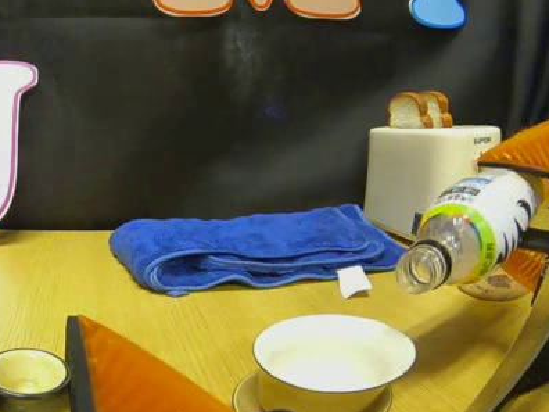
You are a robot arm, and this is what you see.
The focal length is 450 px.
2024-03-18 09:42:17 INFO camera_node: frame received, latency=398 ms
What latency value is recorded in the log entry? 398 ms
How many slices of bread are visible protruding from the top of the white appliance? Two slices
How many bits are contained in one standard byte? Eight bits
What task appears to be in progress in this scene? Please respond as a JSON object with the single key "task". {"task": "pouring from a bottle into a bowl"}
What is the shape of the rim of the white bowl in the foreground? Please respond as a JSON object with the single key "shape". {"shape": "round"}
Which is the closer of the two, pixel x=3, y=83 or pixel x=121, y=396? pixel x=121, y=396
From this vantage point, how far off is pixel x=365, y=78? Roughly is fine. about 0.75 m
